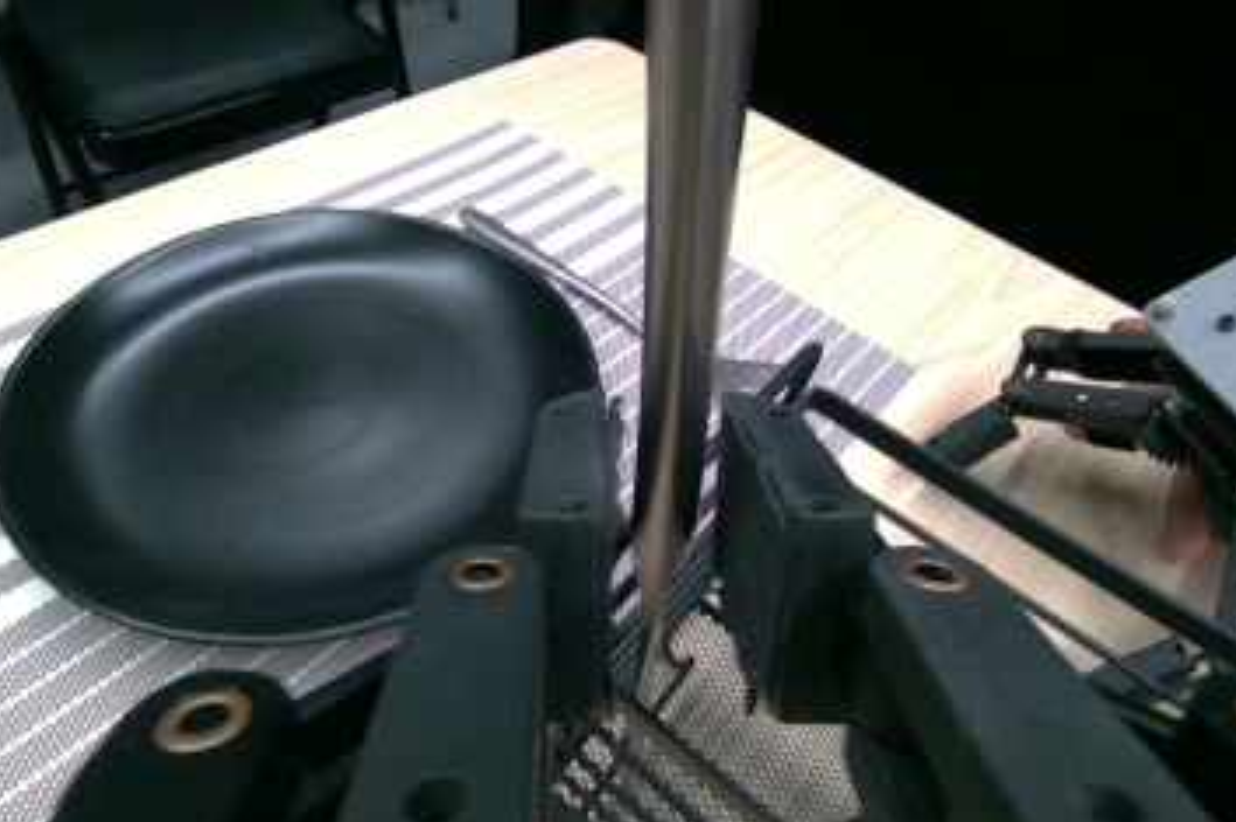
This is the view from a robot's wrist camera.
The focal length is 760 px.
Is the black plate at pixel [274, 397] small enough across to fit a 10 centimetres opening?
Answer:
no
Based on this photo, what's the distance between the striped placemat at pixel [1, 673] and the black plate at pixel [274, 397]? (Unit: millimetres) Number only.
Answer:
122
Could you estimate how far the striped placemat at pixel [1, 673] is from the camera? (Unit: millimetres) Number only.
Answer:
226
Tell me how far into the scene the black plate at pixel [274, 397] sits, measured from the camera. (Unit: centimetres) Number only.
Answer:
29.5
